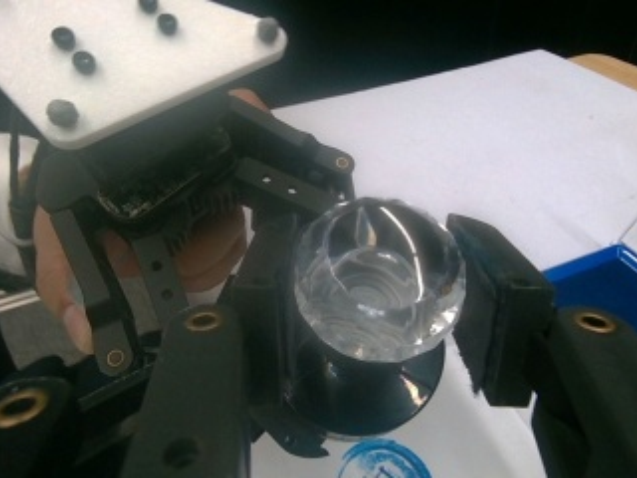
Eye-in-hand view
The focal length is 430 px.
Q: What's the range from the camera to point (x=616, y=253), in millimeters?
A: 252 mm
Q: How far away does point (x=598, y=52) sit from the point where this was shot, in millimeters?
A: 1228 mm
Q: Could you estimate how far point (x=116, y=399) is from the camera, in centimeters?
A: 7 cm
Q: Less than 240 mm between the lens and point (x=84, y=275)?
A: yep
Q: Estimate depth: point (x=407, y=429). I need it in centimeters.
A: 20 cm
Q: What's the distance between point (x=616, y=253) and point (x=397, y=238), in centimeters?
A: 23 cm
